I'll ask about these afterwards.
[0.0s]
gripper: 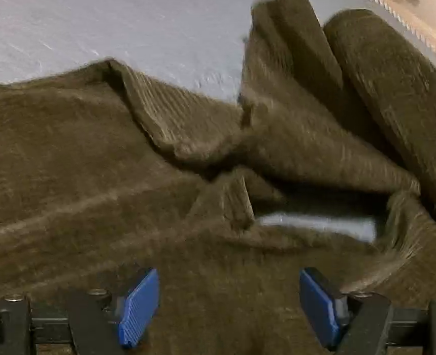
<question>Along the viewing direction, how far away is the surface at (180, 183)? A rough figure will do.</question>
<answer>27 cm</answer>
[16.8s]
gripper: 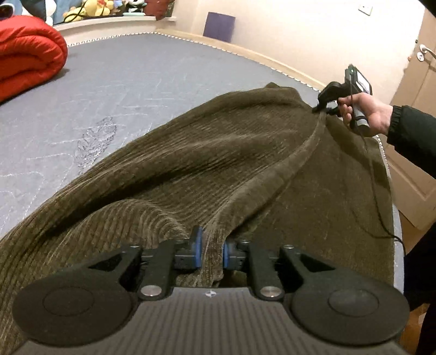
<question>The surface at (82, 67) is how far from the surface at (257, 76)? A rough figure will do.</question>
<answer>62 cm</answer>
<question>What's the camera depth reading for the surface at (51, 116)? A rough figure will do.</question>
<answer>28 cm</answer>
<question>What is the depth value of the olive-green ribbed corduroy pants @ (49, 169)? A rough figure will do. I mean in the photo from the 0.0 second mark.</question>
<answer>25 cm</answer>
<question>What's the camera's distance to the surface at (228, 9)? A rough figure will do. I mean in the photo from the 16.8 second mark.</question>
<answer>104 cm</answer>
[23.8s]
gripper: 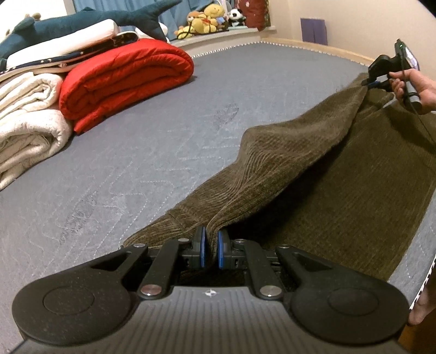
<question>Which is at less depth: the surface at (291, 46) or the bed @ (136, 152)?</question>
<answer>The bed @ (136, 152)</answer>
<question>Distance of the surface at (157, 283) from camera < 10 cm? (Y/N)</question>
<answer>Y</answer>
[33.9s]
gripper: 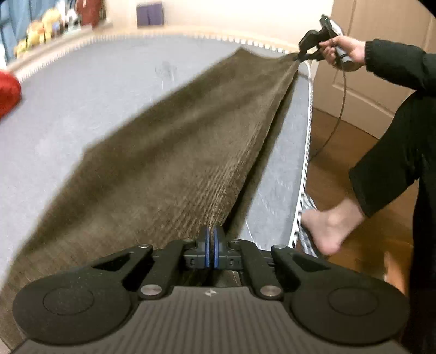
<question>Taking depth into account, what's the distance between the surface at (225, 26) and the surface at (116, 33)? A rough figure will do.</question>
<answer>75 cm</answer>
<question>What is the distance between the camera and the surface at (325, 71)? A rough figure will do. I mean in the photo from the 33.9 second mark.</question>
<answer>94 cm</answer>
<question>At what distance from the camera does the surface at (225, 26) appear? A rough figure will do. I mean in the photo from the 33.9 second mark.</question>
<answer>107 cm</answer>
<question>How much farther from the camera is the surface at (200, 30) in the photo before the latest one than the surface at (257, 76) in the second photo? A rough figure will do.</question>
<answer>55 cm</answer>
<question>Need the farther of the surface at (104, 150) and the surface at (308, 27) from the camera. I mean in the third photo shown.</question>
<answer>The surface at (308, 27)</answer>
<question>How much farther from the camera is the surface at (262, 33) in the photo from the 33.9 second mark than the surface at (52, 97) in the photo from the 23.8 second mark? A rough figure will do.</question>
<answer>48 cm</answer>
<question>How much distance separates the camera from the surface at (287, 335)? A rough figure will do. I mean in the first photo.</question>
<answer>22 cm</answer>
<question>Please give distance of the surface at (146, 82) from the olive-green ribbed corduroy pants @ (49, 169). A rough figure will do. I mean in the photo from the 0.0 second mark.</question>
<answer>14 cm</answer>
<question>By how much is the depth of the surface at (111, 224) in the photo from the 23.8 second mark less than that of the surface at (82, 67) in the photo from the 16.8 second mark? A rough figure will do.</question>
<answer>16 cm</answer>
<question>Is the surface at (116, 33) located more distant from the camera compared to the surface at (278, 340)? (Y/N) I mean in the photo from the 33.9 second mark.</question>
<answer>Y</answer>
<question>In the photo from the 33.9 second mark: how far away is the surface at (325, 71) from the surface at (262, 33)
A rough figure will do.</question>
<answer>47 cm</answer>
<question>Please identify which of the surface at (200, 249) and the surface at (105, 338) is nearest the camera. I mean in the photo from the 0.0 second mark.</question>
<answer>The surface at (105, 338)</answer>
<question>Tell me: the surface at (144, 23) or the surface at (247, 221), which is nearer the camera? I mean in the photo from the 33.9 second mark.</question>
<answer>The surface at (247, 221)</answer>
